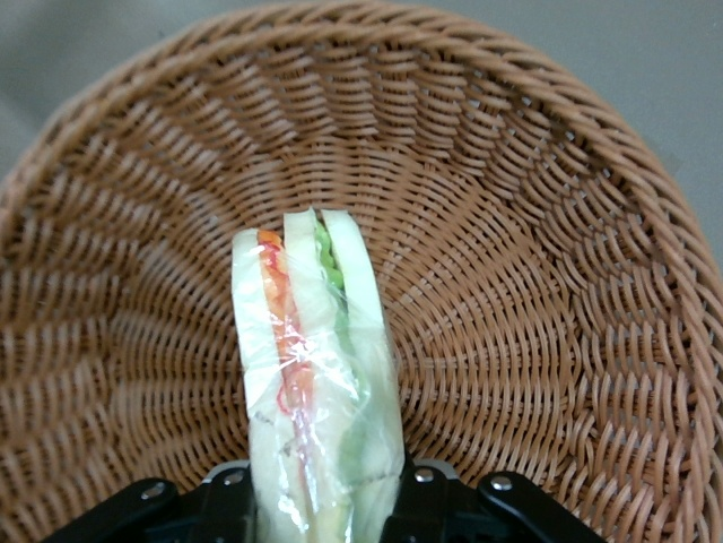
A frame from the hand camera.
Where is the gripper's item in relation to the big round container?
The wrapped sandwich is between the gripper's jaws, over the inside of the wicker basket.
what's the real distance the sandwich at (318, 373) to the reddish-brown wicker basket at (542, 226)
12.3 cm
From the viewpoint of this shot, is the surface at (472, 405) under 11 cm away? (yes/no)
no
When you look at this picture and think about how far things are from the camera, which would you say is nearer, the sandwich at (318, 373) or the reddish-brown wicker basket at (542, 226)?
the sandwich
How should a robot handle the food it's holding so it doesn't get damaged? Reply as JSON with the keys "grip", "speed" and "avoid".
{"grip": "gentle but secure", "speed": "slow", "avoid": "squashing the bread or tearing the clear wrap"}
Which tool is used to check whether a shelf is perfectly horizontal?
A spirit level
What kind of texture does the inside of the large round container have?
Woven wicker strands
